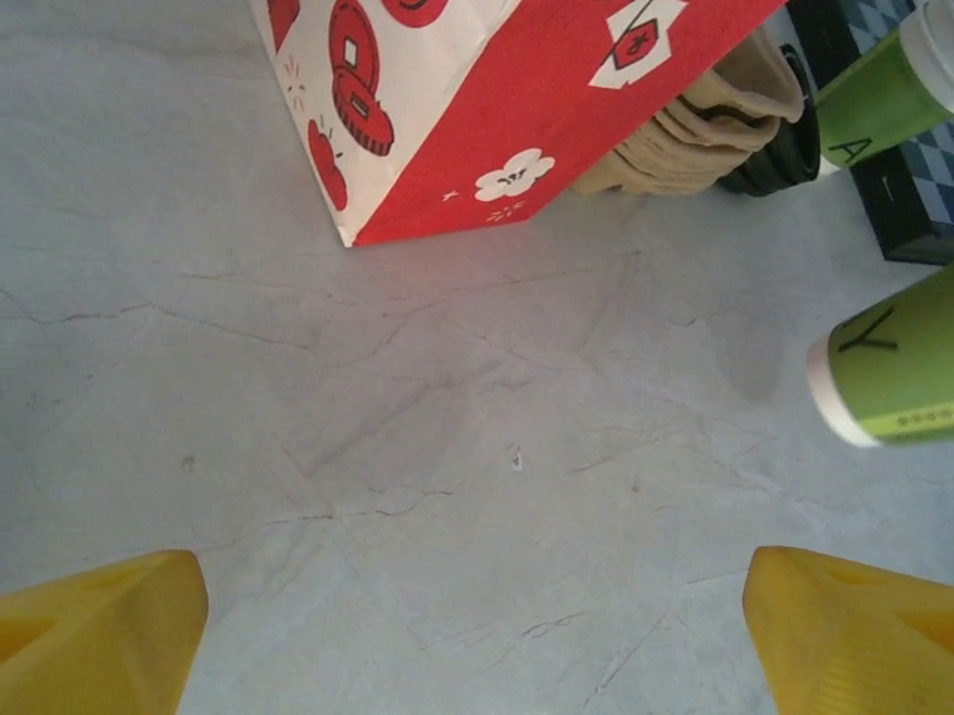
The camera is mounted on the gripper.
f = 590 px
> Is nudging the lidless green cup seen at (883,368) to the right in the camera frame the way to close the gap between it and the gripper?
No.
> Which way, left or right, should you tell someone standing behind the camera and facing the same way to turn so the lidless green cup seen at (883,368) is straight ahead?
Right.
